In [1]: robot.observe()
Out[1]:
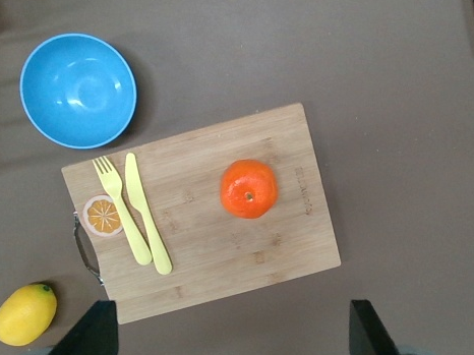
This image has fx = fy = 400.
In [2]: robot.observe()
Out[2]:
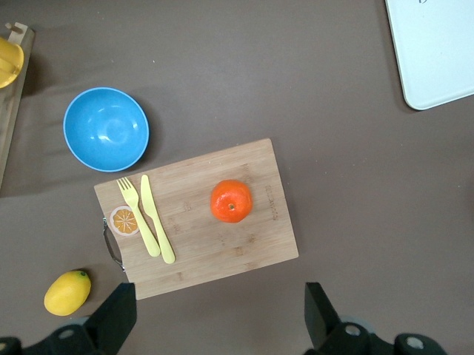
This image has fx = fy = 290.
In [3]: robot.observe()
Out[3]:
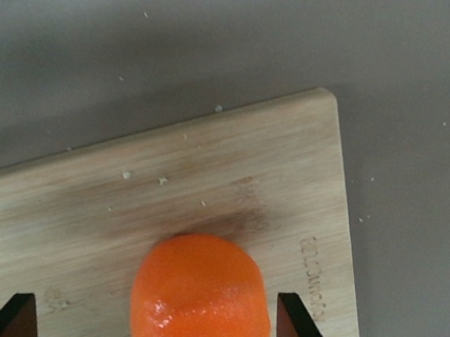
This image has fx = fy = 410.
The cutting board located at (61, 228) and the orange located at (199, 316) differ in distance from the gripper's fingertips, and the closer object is the orange.
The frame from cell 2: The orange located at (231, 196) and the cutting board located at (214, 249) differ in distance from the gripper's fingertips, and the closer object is the orange.
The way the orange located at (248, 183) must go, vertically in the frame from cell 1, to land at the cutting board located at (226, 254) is down.
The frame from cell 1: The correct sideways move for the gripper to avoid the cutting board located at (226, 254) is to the right.
